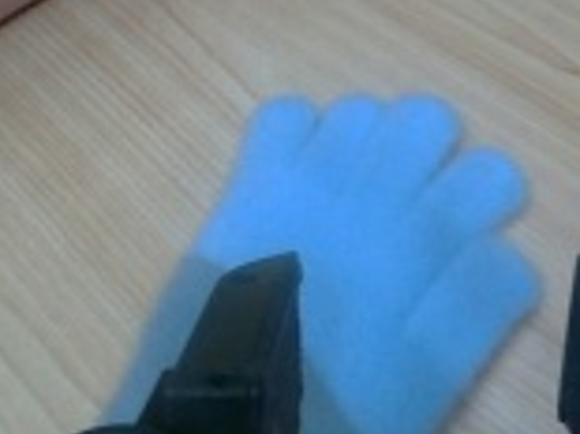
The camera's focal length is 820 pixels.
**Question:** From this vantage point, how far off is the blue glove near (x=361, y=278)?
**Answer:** 18.7 cm

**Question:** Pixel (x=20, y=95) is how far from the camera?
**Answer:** 24.7 cm

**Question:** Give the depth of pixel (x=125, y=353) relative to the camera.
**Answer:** 19.5 cm

